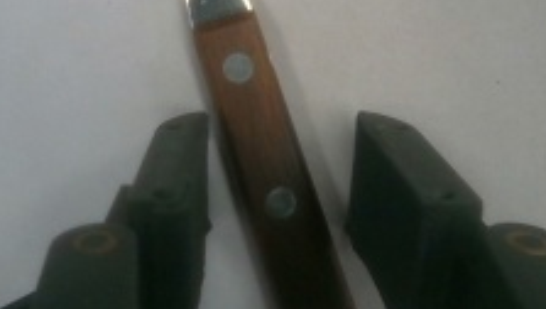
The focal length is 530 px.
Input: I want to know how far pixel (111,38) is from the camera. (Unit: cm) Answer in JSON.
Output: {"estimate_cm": 11.0}
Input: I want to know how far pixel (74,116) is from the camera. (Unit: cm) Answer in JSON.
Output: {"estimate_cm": 11.1}
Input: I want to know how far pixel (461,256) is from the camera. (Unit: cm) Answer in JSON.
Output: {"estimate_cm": 7.3}
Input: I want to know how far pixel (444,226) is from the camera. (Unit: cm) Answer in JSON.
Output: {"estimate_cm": 7.2}
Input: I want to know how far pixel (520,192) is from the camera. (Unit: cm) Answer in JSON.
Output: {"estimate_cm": 11.7}
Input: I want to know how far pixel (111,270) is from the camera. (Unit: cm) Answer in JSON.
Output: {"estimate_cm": 6.2}
